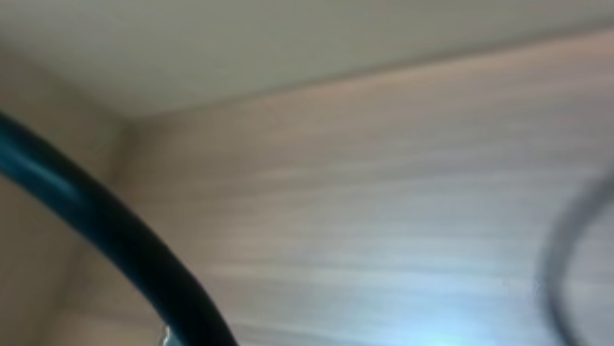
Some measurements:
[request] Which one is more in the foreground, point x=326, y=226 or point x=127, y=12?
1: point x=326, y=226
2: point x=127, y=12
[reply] 1
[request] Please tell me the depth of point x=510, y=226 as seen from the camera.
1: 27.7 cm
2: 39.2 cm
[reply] 2
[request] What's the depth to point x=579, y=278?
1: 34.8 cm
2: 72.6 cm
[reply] 1
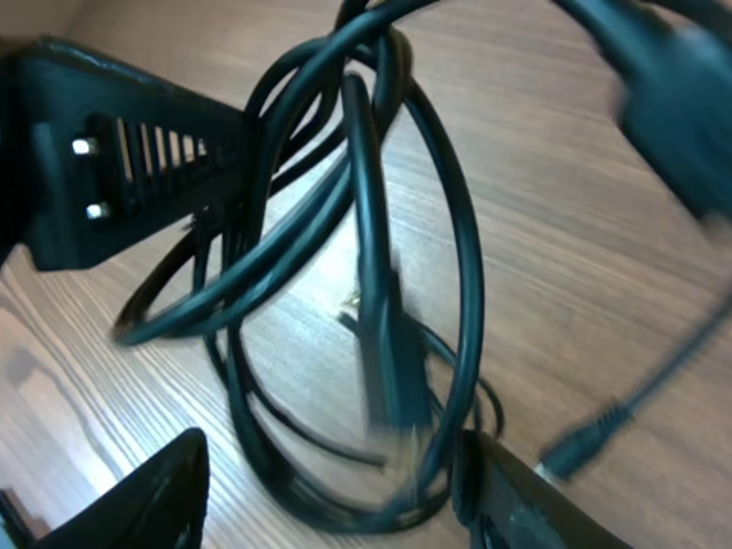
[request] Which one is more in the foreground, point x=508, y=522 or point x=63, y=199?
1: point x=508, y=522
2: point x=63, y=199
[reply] 1
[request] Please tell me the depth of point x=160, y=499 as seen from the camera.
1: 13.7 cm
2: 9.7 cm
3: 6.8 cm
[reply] 3
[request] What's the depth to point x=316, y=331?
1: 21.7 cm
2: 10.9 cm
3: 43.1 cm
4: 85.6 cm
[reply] 3
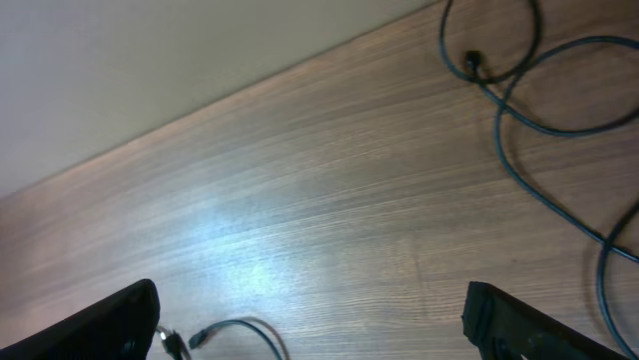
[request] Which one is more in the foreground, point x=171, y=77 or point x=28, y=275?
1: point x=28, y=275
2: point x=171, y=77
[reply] 2
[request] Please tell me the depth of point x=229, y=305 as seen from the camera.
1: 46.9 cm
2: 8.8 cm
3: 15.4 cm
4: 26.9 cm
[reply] 1
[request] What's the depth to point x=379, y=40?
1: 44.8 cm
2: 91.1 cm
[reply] 1
